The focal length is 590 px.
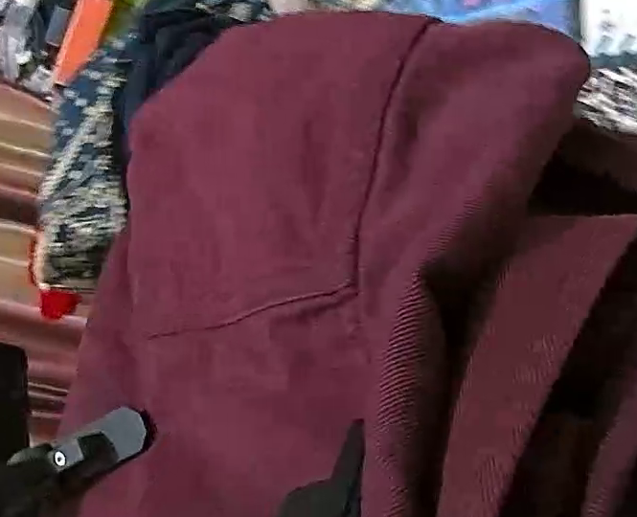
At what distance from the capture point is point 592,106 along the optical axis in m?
0.193

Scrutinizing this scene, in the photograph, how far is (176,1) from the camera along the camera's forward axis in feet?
1.488

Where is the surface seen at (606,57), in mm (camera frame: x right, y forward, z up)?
(105, 196, 79)

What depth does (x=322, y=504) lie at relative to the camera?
0.307 feet

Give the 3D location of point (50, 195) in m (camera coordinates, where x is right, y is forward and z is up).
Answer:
(-0.230, 0.463, 0.054)

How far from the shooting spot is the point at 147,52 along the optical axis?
0.415m

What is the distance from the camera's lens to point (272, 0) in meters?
0.547

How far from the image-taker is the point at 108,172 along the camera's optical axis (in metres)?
0.402

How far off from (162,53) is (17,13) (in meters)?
1.584

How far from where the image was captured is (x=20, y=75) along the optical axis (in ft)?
5.873

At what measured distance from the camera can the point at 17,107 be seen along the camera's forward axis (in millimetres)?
1750

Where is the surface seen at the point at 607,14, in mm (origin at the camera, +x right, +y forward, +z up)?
(110, 202, 101)

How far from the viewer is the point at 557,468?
3.23 inches
